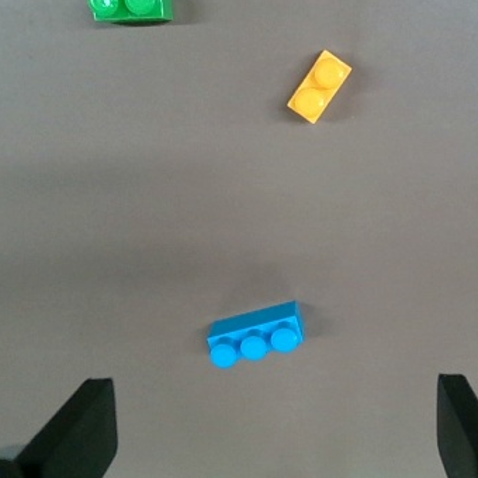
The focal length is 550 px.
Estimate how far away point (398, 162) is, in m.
0.559
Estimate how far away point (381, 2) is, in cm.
52.3
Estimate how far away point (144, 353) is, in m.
0.601
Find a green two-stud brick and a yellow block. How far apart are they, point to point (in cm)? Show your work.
Green two-stud brick: at (135, 2), depth: about 47.2 cm
Yellow block: at (329, 72), depth: about 48.9 cm
Offset in the image plane: about 17.9 cm
Depth offset = 48.9 - 47.2 = 1.7 cm
Total distance = sqrt(offset in the image plane^2 + depth offset^2) = sqrt(17.9^2 + 1.7^2) = 18.0 cm
